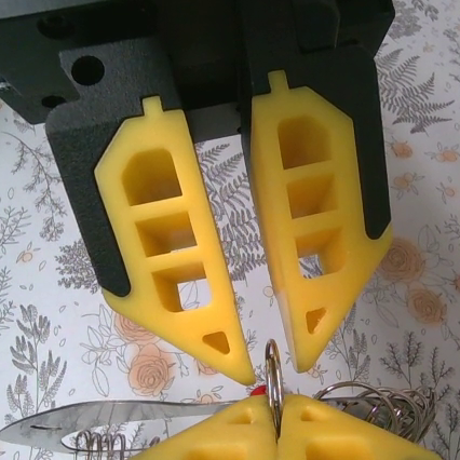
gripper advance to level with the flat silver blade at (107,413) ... 125 millimetres
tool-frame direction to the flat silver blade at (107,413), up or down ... down
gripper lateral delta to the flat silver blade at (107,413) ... 101 millimetres left
